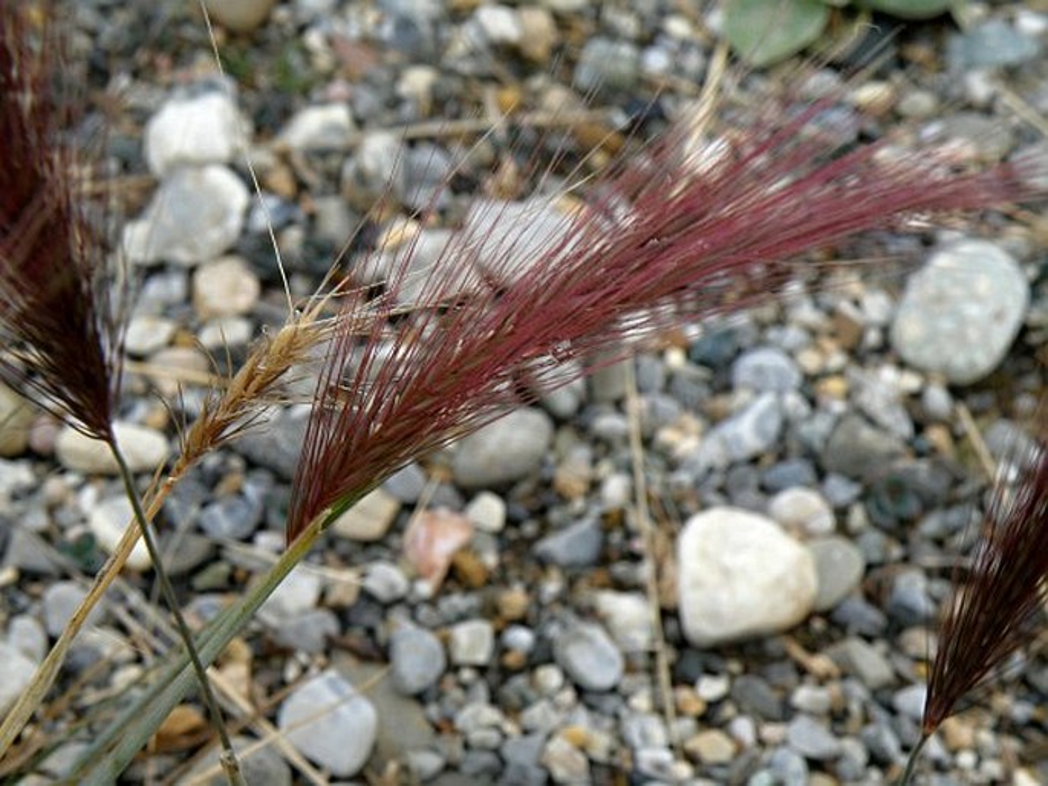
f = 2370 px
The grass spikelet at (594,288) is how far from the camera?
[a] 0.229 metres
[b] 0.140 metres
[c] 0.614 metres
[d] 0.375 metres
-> a
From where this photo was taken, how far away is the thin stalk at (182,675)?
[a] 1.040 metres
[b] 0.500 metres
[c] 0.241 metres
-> c
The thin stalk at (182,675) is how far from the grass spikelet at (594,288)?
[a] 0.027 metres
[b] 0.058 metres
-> b
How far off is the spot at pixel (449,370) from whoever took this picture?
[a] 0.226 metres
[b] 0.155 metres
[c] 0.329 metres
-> a
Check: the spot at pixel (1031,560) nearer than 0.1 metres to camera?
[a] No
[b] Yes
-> a
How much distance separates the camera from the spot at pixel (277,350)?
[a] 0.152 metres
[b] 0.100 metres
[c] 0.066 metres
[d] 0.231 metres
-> d
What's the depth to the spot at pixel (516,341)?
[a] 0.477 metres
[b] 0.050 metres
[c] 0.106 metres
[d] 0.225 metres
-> d
